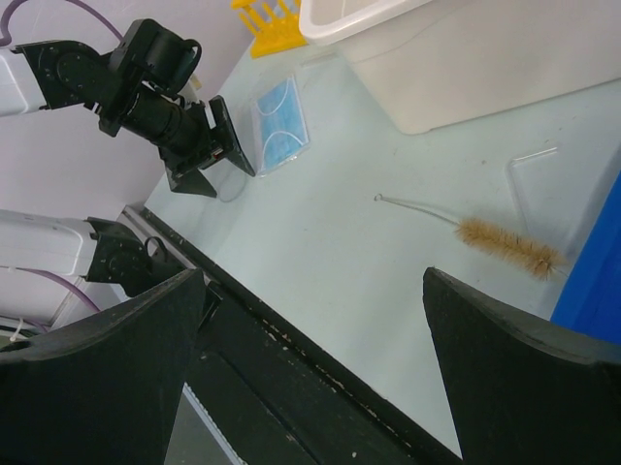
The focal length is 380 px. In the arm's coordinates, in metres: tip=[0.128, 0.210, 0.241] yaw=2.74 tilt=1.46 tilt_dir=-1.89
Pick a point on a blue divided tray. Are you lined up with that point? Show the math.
Blue divided tray: at (587, 309)
Going straight down, the gripper lands at: (470, 373)
Gap right in the picture ≈ 0.091 m
Gap up in the picture ≈ 0.017 m
Picture right, in the arm's axes = (cos(yaw), sin(yaw)) = (cos(2.74), sin(2.74)) = (-0.920, 0.391)
Picture up, in the arm's axes = (-sin(yaw), cos(yaw)) = (-0.391, -0.920)
Move = gap right × picture right + gap up × picture up = 0.091 × (-0.920, 0.391) + 0.017 × (-0.391, -0.920) = (-0.090, 0.020) m
Goal = tip + move = (0.128, 0.210) + (-0.090, 0.020) = (0.038, 0.230) m
Length of the move = √((-0.090)² + 0.020²) = 0.092 m
Lined up (within 0.02 m)? 0.092 ≥ 0.02, so no
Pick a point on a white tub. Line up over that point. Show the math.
White tub: at (441, 62)
Going straight down, the gripper lands at: (470, 373)
Gap right in the picture ≈ 0.054 m, after correcting for the viewing angle (in raw pixels, the point is left of the landing spot)
Gap up in the picture ≈ 0.242 m
Picture right, in the arm's axes = (cos(yaw), sin(yaw)) = (cos(2.74), sin(2.74)) = (-0.920, 0.391)
Picture up, in the arm's axes = (-sin(yaw), cos(yaw)) = (-0.391, -0.920)
Move = gap right × picture right + gap up × picture up = 0.054 × (-0.920, 0.391) + 0.242 × (-0.391, -0.920) = (-0.144, -0.202) m
Goal = tip + move = (0.128, 0.210) + (-0.144, -0.202) = (-0.016, 0.008) m
Length of the move = √((-0.144)² + (-0.202)²) = 0.248 m
Lined up before the move (within 0.02 m)? 0.248 ≥ 0.02, so no
